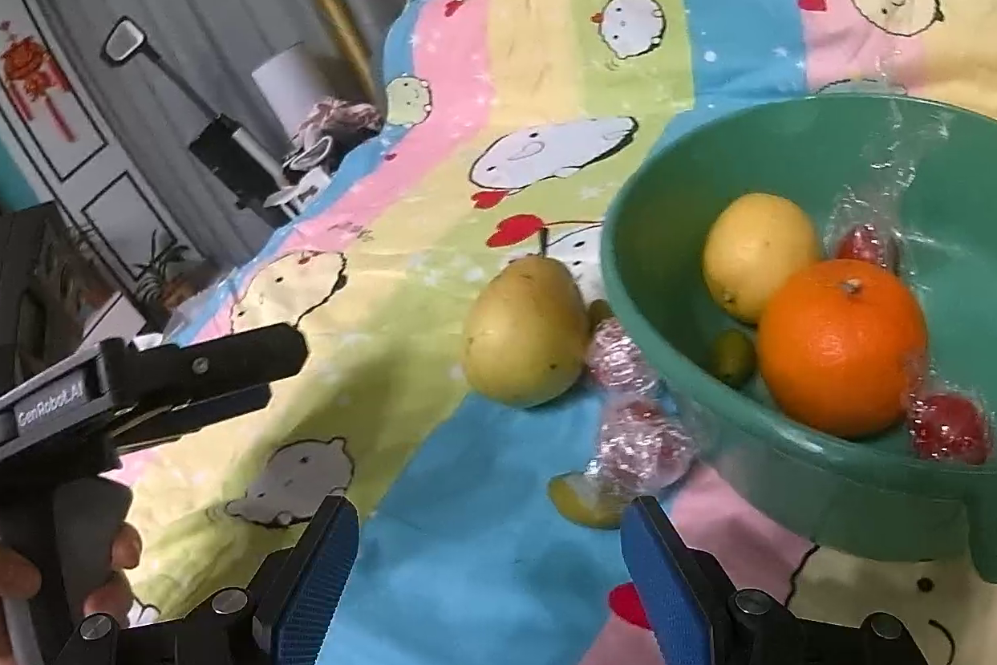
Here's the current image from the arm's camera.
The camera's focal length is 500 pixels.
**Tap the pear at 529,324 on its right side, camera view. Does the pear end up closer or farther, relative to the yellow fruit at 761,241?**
farther

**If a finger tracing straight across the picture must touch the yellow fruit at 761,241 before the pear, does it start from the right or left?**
right

